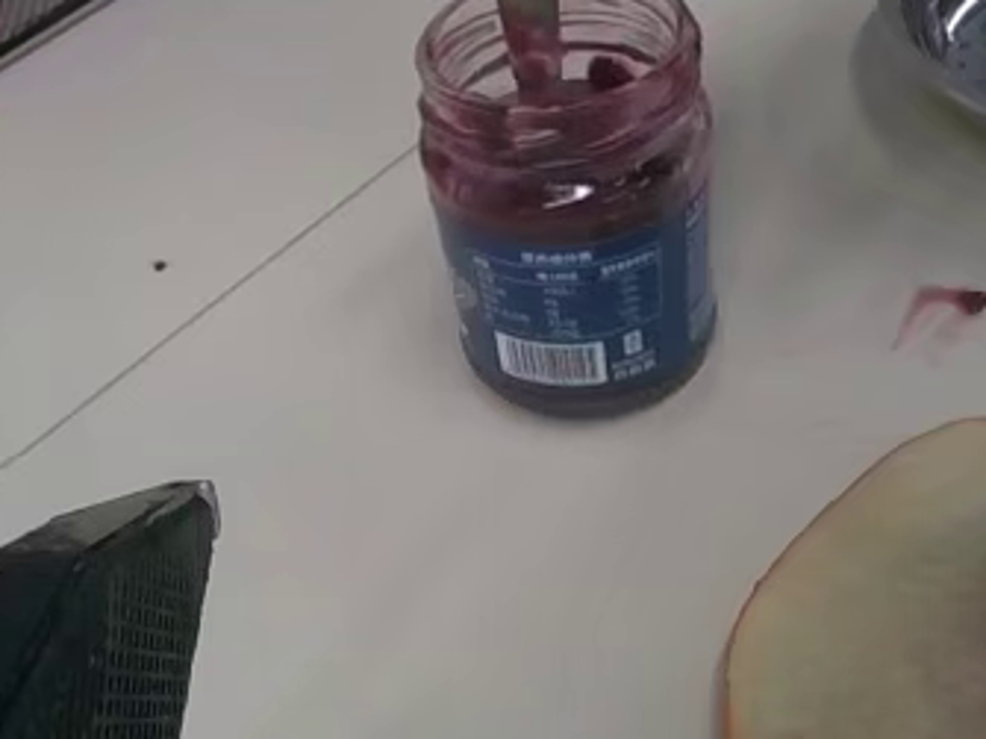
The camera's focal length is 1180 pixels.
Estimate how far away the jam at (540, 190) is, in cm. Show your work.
True size ≈ 5.2 cm
Opposite edges: (432, 194), (708, 186)
Size in pixels = √((708 - 432)² + (194 - 186)²) = 276 px
Depth = focal length · true size / size in pixels = 1180 · 5.2 / 276 = 22.2 cm
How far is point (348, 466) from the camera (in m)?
0.26
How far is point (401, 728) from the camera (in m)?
0.21
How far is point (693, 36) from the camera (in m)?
0.21
